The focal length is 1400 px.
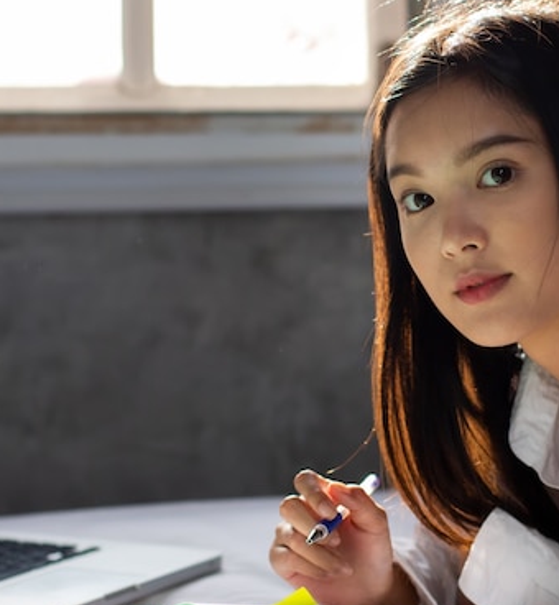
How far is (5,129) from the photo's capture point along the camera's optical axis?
212 cm

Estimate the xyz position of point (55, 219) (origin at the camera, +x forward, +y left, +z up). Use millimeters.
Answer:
(2130, 338, 125)

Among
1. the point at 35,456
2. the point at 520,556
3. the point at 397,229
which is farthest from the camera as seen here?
the point at 35,456

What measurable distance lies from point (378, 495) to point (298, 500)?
955mm

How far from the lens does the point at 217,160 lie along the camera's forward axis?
216 cm

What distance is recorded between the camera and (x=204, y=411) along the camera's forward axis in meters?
2.22

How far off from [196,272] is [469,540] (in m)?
0.95

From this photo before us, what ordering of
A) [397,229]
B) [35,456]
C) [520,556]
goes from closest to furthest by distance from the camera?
[520,556], [397,229], [35,456]

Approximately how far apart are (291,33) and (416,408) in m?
1.04

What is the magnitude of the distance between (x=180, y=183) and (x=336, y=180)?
0.81ft

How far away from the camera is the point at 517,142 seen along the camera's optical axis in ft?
3.84

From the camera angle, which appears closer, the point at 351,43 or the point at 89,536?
the point at 89,536

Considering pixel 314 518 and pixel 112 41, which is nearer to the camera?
pixel 314 518

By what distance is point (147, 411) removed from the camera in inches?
86.6

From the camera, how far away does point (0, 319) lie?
6.97 feet

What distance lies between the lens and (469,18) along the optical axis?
1.24 meters

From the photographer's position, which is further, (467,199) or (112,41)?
(112,41)

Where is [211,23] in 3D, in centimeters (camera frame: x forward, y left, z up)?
(225, 11, 44)

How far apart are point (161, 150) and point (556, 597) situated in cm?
121

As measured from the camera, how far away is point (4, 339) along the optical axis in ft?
6.98

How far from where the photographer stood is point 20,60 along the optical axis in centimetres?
218

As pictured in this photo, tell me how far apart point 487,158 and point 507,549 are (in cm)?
33

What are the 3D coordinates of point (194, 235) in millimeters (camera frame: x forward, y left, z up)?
(2192, 132, 104)
